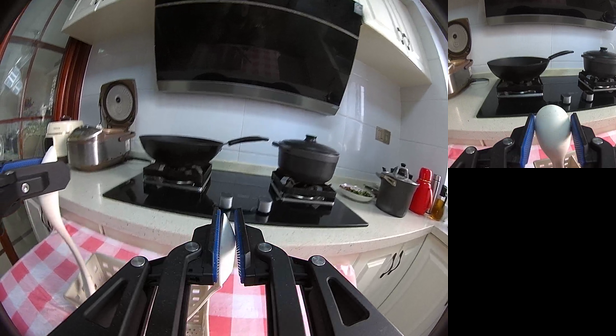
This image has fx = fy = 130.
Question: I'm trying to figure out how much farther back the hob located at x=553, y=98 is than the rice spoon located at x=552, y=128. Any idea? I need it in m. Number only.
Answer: 0.444

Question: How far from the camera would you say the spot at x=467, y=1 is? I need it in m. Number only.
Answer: 0.728

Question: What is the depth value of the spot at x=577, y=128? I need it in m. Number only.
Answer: 0.093

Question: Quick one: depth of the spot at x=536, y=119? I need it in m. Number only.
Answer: 0.119

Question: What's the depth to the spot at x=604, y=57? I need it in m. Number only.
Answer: 0.559

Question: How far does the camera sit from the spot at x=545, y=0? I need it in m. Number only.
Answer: 0.634

